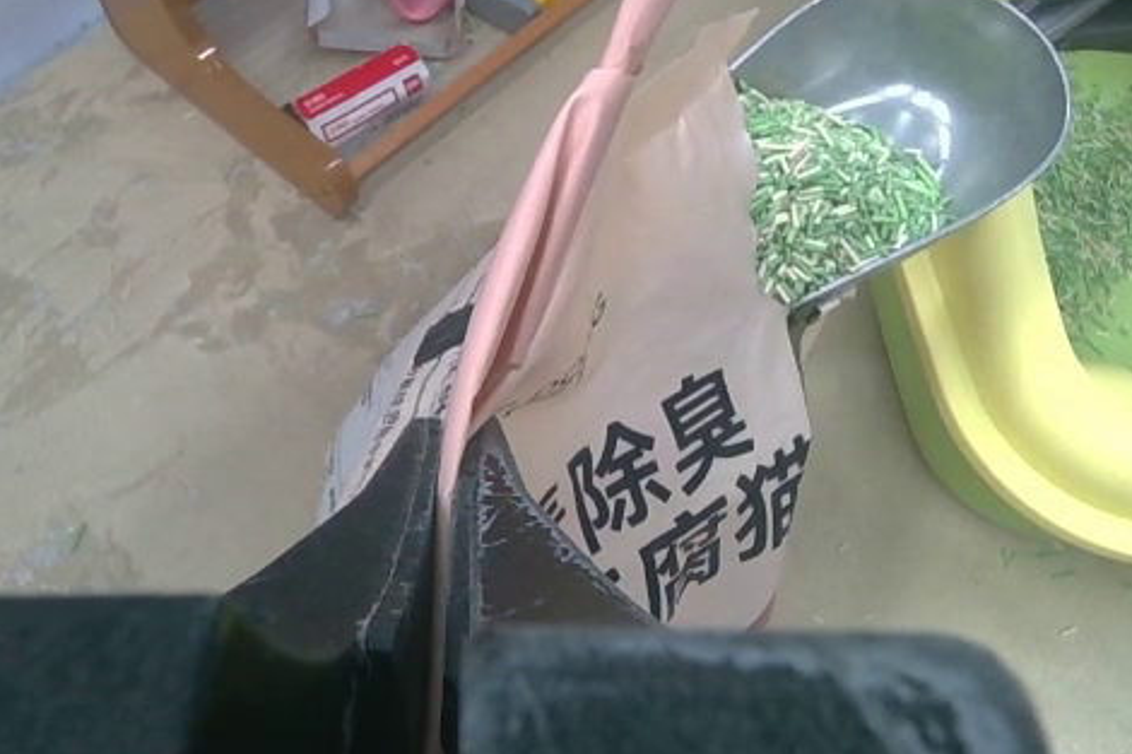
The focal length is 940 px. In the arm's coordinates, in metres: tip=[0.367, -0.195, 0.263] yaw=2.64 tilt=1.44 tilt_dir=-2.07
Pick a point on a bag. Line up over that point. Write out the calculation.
Bag: at (653, 398)
Where the gripper would land: (456, 442)
Offset right in the picture ≈ 0.039 m
Offset up in the picture ≈ 0.027 m
Picture right, in the arm's axes = (cos(yaw), sin(yaw)) = (cos(2.64), sin(2.64)) = (-0.877, 0.481)
Picture up, in the arm's axes = (-sin(yaw), cos(yaw)) = (-0.481, -0.877)
Move = offset right × picture right + offset up × picture up = 0.039 × (-0.877, 0.481) + 0.027 × (-0.481, -0.877) = (-0.047, -0.005) m
Target = tip + move = (0.367, -0.195) + (-0.047, -0.005) = (0.320, -0.200) m
Length of the move = √((-0.047)² + (-0.005)²) = 0.047 m
Lined up already (within 0.02 m)? 0.047 ≥ 0.02, so no
